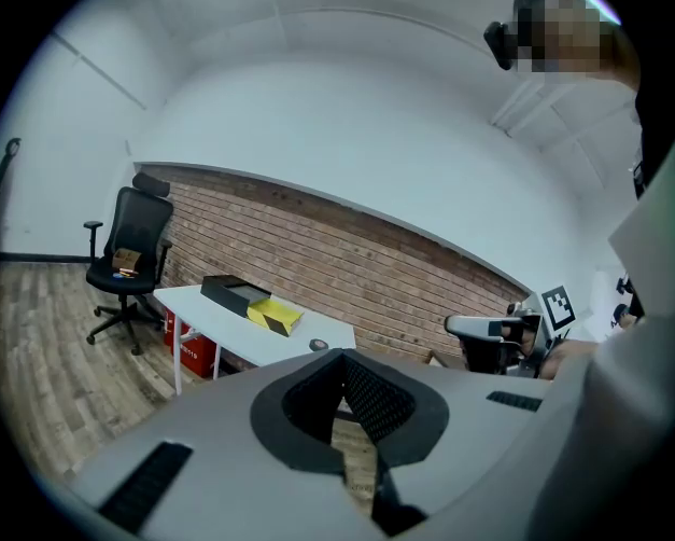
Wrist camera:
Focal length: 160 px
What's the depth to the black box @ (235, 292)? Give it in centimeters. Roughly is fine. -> 58 cm
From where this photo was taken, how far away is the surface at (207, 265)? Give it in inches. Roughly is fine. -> 40 in
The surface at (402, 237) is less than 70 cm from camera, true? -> No
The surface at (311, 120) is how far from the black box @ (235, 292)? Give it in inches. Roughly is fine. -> 45 in
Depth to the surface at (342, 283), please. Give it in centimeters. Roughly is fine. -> 99 cm
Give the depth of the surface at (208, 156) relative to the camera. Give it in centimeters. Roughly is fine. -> 88 cm
